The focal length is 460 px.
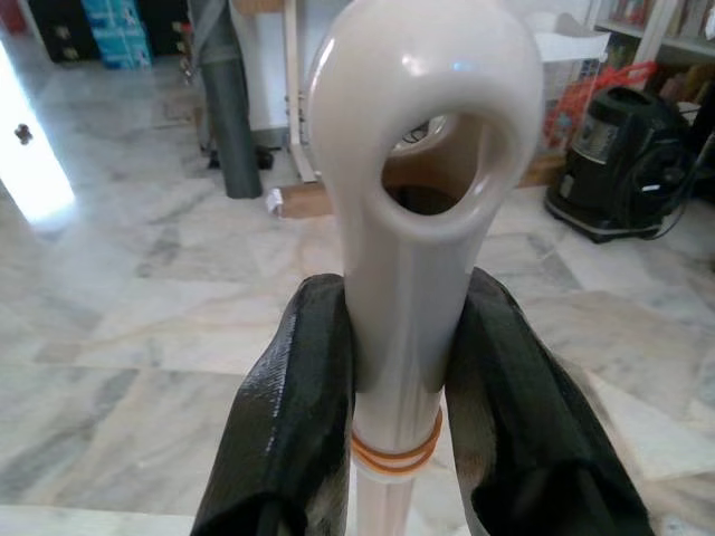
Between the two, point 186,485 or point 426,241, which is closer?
point 426,241

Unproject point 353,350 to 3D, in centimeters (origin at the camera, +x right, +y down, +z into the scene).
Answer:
(-0.2, 1.5, 8.4)

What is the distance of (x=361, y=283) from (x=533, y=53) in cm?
4.0

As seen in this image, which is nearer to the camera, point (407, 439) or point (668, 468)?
point (407, 439)

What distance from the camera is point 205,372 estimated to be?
1.04 m

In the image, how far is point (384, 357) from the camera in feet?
0.27

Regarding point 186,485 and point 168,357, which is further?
point 168,357

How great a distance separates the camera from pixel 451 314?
0.247 feet

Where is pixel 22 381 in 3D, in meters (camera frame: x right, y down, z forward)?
(-0.763, 0.251, 1.017)

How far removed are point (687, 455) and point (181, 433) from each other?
101.0 cm

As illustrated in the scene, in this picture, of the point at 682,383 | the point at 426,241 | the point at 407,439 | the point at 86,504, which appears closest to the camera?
the point at 426,241

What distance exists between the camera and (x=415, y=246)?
0.207 feet

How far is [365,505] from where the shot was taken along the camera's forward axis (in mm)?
135

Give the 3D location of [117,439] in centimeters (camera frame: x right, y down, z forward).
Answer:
(-49.5, 34.3, 91.4)

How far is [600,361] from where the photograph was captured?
3.549ft

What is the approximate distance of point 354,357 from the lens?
85 mm

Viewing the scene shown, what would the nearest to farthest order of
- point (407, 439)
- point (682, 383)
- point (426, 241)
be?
point (426, 241)
point (407, 439)
point (682, 383)

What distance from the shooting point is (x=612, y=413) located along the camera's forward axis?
0.97m

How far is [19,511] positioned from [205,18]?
1.25 m

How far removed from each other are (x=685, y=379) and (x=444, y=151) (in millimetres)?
1250

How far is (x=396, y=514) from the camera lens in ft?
0.44

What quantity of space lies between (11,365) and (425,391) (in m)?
1.28

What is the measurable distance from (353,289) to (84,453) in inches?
41.27
